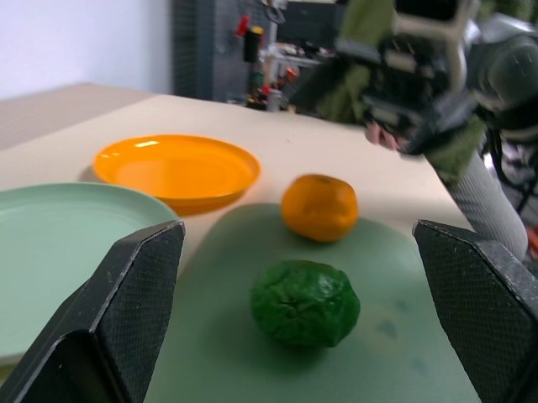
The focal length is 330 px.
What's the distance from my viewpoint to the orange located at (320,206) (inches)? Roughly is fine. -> 11
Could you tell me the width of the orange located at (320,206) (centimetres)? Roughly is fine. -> 7
